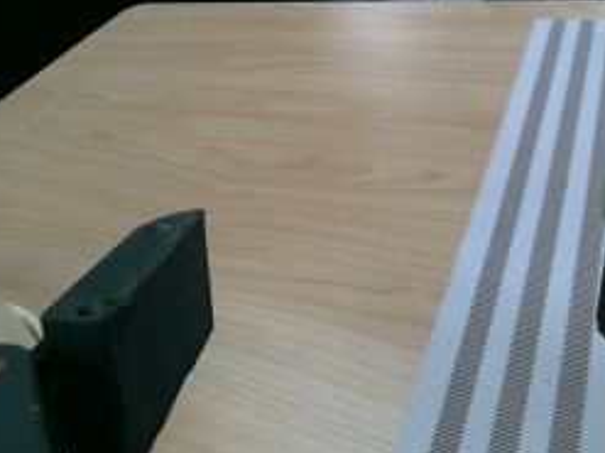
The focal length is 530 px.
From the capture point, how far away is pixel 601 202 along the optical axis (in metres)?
0.281

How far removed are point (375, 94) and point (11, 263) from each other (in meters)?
0.285

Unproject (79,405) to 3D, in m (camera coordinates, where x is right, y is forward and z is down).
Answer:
(-0.027, 0.069, 0.022)

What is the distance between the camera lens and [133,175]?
1.368 feet

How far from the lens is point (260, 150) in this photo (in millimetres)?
398

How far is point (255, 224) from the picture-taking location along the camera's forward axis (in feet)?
1.131

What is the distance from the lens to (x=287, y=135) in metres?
0.403

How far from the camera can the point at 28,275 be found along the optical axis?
0.367 m

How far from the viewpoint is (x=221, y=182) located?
1.257 feet

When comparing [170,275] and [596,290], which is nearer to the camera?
[170,275]

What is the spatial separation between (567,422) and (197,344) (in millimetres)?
185

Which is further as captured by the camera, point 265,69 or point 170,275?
point 265,69

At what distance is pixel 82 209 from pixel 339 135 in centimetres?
19.3

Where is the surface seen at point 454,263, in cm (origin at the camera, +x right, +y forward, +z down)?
(8.2, 28.2, 2.0)

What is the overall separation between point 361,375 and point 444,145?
17.3 centimetres

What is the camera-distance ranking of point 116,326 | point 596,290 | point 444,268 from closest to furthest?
point 116,326 < point 596,290 < point 444,268

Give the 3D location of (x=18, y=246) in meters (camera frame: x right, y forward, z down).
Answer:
(-0.195, 0.392, 0.013)

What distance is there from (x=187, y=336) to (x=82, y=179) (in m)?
0.377

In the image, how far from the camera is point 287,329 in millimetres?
282

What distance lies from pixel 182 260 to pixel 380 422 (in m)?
0.178

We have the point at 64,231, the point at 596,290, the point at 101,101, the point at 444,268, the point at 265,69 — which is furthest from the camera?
the point at 101,101

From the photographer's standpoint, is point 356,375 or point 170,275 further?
point 356,375

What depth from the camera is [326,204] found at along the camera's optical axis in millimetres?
340
